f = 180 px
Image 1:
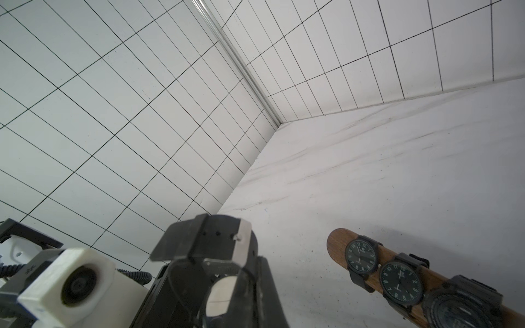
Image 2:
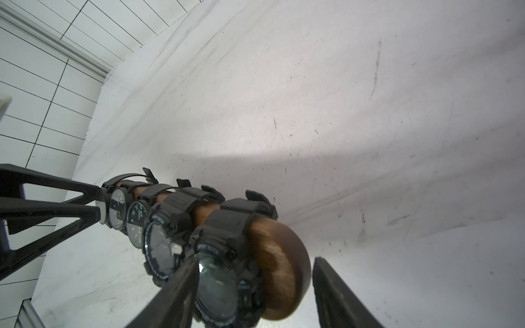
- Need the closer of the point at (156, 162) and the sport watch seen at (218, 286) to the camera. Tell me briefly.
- I'd say the sport watch seen at (218, 286).
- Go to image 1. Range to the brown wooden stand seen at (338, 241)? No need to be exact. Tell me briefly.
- 284 millimeters or so.
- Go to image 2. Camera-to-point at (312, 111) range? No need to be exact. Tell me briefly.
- 198 millimeters from the camera.
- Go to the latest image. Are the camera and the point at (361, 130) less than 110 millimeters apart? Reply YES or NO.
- NO
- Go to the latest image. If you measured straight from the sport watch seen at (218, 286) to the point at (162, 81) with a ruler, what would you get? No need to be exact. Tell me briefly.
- I get 439 millimeters.
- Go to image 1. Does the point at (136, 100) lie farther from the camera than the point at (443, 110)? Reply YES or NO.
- YES
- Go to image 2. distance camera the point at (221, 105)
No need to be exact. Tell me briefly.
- Around 282 millimeters.
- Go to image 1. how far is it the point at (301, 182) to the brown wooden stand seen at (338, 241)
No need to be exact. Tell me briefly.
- 278 millimeters or so.
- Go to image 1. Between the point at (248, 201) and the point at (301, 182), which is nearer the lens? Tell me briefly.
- It's the point at (301, 182).
